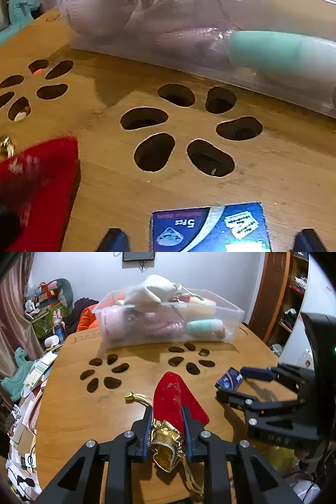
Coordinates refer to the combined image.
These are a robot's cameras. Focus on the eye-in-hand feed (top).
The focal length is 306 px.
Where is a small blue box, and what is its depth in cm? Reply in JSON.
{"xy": [209, 237], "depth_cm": 11.8}
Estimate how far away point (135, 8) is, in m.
0.173
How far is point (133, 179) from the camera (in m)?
0.146
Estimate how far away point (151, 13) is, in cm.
17.1
